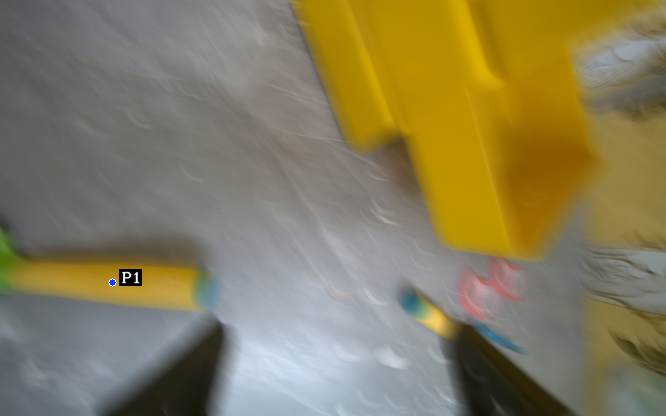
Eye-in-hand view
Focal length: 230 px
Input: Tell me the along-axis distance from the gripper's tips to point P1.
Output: 4.5 centimetres
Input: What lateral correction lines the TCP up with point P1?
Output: 13.9 centimetres left
